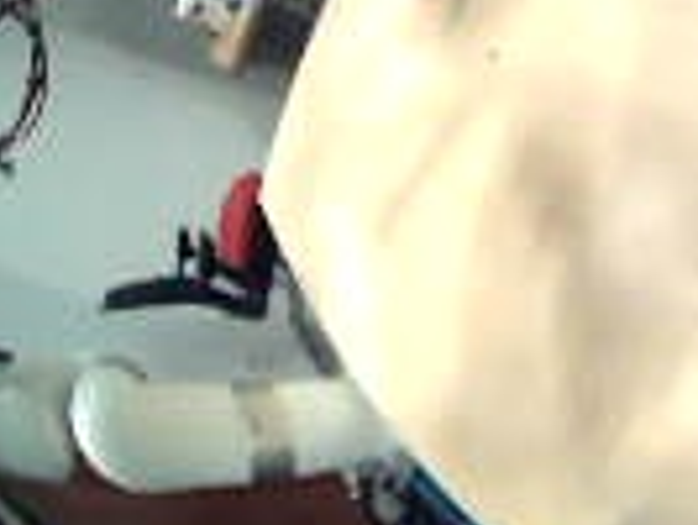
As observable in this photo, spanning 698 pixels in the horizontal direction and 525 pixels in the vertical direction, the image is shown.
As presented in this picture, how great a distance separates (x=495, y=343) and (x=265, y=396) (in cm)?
31.3

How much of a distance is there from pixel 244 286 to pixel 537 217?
166.0 centimetres

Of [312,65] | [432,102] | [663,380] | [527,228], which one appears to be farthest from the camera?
[312,65]

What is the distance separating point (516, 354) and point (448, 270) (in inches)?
2.75

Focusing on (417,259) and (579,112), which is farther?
(417,259)

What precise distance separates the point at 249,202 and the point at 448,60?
155.2cm

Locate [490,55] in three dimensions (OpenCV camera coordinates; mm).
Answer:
(82, -128, 218)

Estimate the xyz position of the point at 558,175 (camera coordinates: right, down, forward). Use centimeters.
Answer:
(10.0, -3.8, 17.6)

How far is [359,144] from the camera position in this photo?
377mm

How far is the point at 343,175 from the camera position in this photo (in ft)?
1.323

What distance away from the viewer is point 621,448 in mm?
156

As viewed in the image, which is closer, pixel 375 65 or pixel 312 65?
pixel 375 65

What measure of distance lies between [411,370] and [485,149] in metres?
0.164

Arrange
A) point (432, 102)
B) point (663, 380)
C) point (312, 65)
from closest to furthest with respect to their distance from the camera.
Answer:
point (663, 380) → point (432, 102) → point (312, 65)

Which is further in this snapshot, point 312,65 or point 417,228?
point 312,65

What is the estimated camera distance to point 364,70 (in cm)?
38.5

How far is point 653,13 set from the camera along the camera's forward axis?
0.116 metres

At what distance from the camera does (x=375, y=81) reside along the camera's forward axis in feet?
1.186

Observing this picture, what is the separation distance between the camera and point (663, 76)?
0.118 metres

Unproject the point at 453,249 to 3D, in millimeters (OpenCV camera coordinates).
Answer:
(63, -7, 251)

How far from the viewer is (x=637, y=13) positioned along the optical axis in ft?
0.407

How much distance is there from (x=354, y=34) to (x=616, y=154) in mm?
376

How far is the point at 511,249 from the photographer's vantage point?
0.207m
